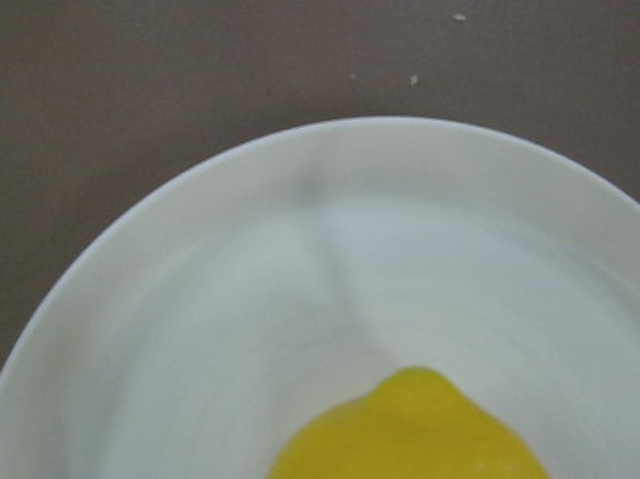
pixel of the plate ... (184, 319)
